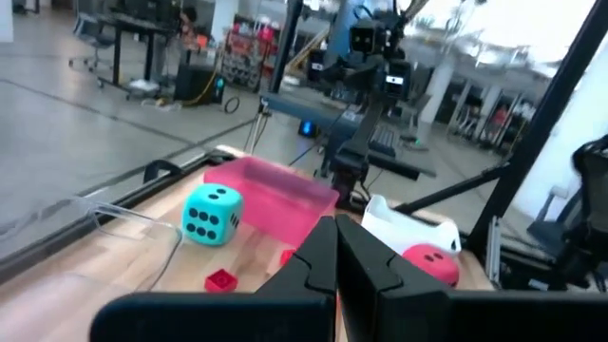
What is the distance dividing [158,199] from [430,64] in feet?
15.559

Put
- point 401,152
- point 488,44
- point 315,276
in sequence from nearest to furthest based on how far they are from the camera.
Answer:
point 315,276, point 401,152, point 488,44

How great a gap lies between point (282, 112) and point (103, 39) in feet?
14.963

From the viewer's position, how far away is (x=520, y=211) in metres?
3.426

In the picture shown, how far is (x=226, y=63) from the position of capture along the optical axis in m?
4.891

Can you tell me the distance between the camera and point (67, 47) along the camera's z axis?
15.986 ft

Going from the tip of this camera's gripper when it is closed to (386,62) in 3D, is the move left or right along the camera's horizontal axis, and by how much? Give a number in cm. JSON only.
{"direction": "right", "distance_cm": 12.3}

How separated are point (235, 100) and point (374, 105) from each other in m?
4.831

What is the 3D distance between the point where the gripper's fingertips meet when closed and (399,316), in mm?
60

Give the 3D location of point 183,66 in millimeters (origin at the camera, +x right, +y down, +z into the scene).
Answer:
(-1779, -1564, 4438)

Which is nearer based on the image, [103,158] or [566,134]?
[103,158]

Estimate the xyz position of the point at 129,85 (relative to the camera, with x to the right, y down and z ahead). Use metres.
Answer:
(-2.633, -1.324, 4.544)

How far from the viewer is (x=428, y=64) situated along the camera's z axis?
14.823 ft

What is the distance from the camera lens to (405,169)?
1169mm

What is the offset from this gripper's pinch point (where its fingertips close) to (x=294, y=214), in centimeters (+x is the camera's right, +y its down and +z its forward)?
(-3.3, 5.5, 45.5)

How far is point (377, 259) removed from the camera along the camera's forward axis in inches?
2.83

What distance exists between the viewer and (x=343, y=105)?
1415mm

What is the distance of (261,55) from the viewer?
4773 mm

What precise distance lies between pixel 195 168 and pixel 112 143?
2667 mm

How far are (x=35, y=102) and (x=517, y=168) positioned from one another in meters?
4.391

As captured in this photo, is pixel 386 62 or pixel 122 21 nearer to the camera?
pixel 386 62

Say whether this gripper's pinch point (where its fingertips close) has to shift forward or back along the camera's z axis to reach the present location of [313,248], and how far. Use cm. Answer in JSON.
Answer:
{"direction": "back", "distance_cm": 3.2}

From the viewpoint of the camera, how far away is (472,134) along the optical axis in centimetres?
456.5

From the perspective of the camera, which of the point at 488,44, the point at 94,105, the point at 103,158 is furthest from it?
the point at 488,44

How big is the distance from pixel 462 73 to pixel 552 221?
2.837 m

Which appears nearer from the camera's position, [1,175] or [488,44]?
[1,175]

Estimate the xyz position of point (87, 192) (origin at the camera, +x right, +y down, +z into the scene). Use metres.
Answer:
(-1.519, 0.128, 2.117)
